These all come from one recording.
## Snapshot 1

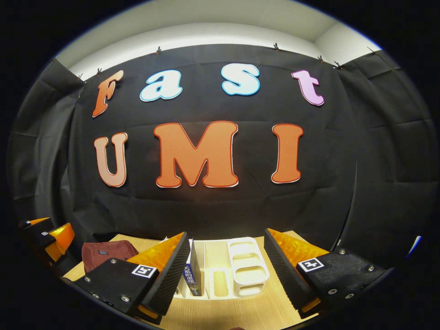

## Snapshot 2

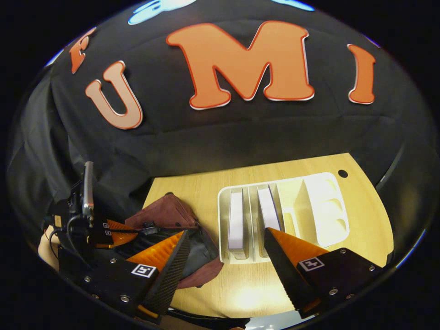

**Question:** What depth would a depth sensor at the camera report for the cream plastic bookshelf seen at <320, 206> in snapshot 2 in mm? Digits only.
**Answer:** 317

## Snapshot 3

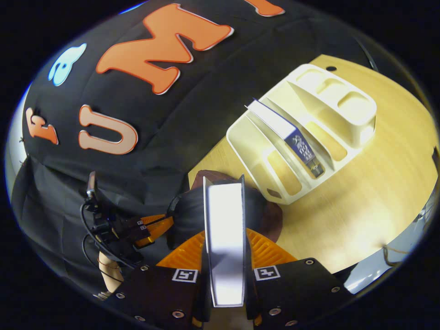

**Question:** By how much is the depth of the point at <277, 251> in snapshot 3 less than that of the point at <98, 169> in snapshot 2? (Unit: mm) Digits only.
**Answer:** 557

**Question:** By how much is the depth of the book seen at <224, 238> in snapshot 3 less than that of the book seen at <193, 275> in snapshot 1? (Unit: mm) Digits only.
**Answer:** 176

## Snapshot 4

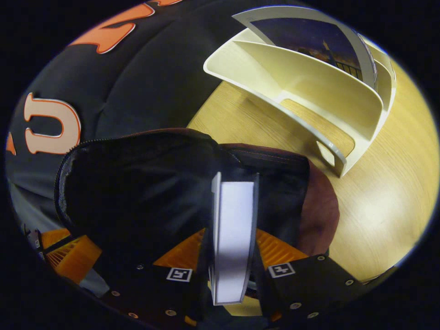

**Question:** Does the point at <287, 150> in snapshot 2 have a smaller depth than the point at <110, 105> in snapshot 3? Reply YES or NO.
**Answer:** NO

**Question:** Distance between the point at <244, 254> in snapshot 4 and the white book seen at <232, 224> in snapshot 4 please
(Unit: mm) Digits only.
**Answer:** 34

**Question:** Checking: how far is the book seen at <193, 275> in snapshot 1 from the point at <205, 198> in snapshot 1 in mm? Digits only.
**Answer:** 416

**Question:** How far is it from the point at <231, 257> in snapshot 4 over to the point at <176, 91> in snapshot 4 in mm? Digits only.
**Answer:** 468

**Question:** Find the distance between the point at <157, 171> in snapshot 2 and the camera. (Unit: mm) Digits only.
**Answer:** 735

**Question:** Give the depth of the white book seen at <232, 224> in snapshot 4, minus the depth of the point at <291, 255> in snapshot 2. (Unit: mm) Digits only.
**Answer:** 30

